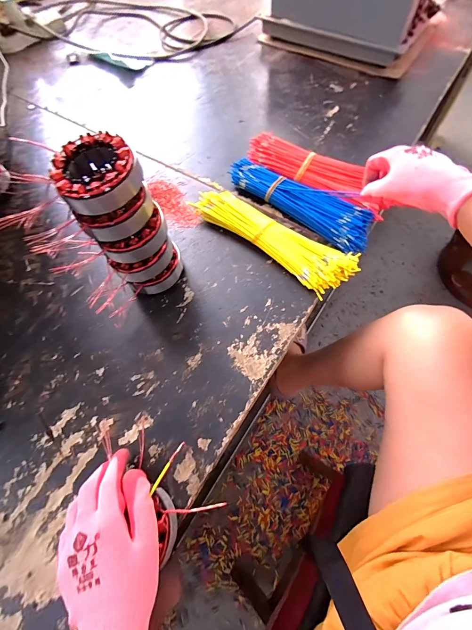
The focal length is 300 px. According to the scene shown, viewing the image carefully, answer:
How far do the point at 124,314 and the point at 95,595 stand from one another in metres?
0.30

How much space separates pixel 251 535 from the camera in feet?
2.56

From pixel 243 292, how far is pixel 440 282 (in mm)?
901

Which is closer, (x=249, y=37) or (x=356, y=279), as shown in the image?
(x=249, y=37)

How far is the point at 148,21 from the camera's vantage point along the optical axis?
793 mm

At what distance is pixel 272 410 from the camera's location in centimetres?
90.8

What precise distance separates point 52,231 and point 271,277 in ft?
0.92

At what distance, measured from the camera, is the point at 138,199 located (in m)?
0.34

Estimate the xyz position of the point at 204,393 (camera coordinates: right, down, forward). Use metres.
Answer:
(-0.040, 0.100, 0.388)

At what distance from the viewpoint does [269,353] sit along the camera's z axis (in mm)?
404

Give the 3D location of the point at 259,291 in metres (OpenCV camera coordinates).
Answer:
(0.035, -0.034, 0.446)

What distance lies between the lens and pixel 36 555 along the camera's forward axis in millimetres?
328

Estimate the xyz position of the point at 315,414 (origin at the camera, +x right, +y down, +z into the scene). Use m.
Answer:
(0.233, 0.293, 0.896)

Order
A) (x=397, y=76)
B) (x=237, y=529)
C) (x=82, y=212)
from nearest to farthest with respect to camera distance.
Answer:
(x=82, y=212) → (x=397, y=76) → (x=237, y=529)

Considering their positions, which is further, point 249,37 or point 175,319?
point 249,37

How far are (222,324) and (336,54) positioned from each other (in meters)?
0.68

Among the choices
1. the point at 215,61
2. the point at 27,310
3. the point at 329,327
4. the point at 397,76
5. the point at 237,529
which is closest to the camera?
the point at 27,310

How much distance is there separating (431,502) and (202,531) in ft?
2.09

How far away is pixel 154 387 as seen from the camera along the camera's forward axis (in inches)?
15.70

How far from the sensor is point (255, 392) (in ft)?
1.26

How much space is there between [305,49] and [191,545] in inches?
48.58

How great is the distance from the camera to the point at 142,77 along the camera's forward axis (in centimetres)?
70.1

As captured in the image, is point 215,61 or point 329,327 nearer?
point 215,61
